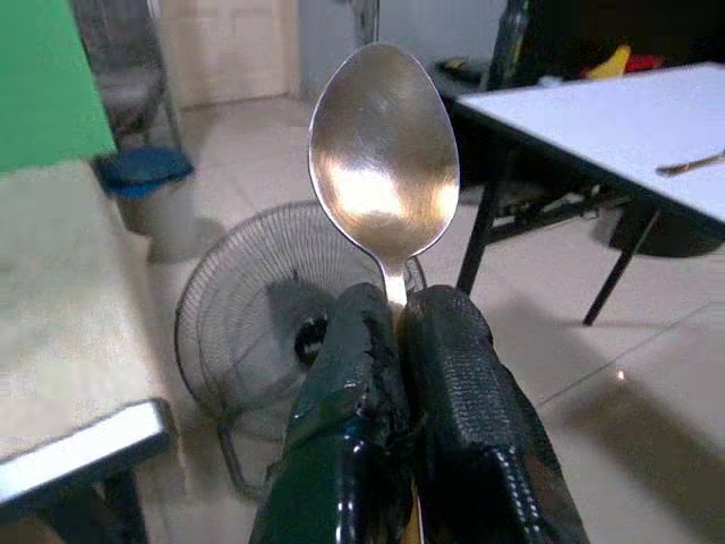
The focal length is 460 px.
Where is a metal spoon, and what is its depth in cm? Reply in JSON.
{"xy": [384, 169], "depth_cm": 11.7}
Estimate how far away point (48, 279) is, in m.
0.32
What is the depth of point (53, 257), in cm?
33.9
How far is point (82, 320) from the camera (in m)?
0.29
